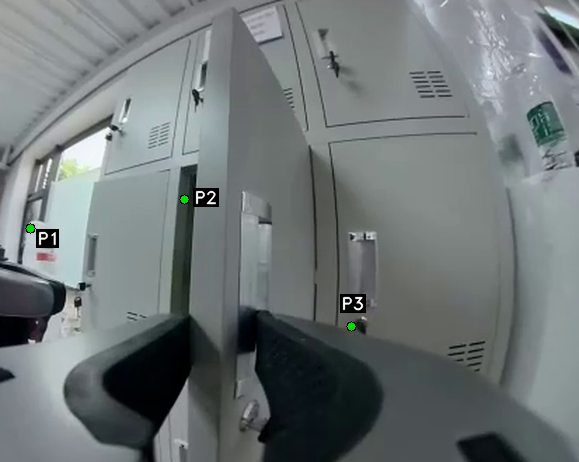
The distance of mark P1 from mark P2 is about 153 cm.
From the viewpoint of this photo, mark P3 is 30 cm away.
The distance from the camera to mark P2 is 39 cm.
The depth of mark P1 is 74 cm.
